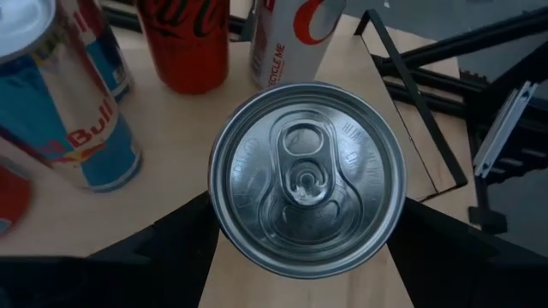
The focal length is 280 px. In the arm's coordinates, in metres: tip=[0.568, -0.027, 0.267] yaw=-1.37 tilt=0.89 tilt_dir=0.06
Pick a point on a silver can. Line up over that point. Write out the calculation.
Silver can: at (306, 183)
Spot straight below the gripper: (301, 204)
Offset right in the picture ~ -0.006 m
Offset up in the picture ~ -0.005 m (measured in the arm's xy plane; from this camera angle, the point appears above the landing spot)
Picture right, in the arm's axes = (cos(yaw), sin(yaw)) = (cos(-1.37), sin(-1.37)) = (0.199, -0.980)
Picture up, in the arm's axes = (-sin(yaw), cos(yaw)) = (0.980, 0.199)
Move = offset right * picture right + offset up * picture up = -0.006 * (0.199, -0.980) + (-0.005) * (0.980, 0.199) = (-0.006, 0.005) m
New position = tip + move = (0.568, -0.027) + (-0.006, 0.005) = (0.562, -0.022) m
Length of the move = sqrt((-0.006)**2 + 0.005**2) = 0.008 m
Lined up before the move (within 0.02 m)? 0.008 < 0.02, so yes
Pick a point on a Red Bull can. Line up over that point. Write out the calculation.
Red Bull can: at (84, 13)
Spot straight below the gripper: (301, 204)
Offset right in the picture ~ -0.128 m
Offset up in the picture ~ 0.126 m
Picture right, in the arm's axes = (cos(yaw), sin(yaw)) = (cos(-1.37), sin(-1.37)) = (0.199, -0.980)
Picture up, in the arm's axes = (-sin(yaw), cos(yaw)) = (0.980, 0.199)
Move = offset right * picture right + offset up * picture up = -0.128 * (0.199, -0.980) + 0.126 * (0.980, 0.199) = (0.098, 0.151) m
New position = tip + move = (0.568, -0.027) + (0.098, 0.151) = (0.666, 0.124) m
Length of the move = sqrt(0.098**2 + 0.151**2) = 0.180 m
Lined up before the move (within 0.02 m)? 0.180 >= 0.02, so no
